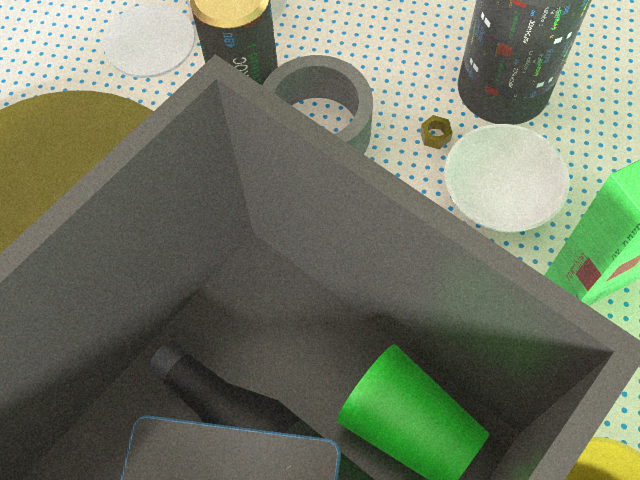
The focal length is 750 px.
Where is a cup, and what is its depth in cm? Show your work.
Position in the image: (412, 418)
Edge pixels: (361, 380), (472, 459)
Size in pixels = √((472 − 361)² + (459 − 380)²) = 136 px
Real size ≈ 9.1 cm
Depth = focal length × real size / size in pixels = 750 × 9.1 / 136 = 50.2 cm
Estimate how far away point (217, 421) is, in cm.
53.3
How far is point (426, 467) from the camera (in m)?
0.515
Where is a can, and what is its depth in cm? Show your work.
Position in the image: (238, 34)
Edge pixels: (200, 43), (274, 43)
Size in pixels = 274 − 200 = 74 px
Real size ≈ 6.4 cm
Depth = focal length × real size / size in pixels = 750 × 6.4 / 74 = 64.9 cm
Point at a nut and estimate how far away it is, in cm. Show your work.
Position in the image: (439, 125)
Edge pixels: (421, 128), (451, 136)
Size in pixels = √((451 − 421)² + (136 − 128)²) = 31 px
Real size ≈ 2.8 cm
Depth = focal length × real size / size in pixels = 750 × 2.8 / 31 = 67.7 cm
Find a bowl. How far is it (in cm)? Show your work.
Position in the image: (506, 178)
Edge pixels: (445, 178), (569, 178)
Size in pixels = 569 − 445 = 124 px
Real size ≈ 10.4 cm
Depth = focal length × real size / size in pixels = 750 × 10.4 / 124 = 62.9 cm
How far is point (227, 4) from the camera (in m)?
0.607
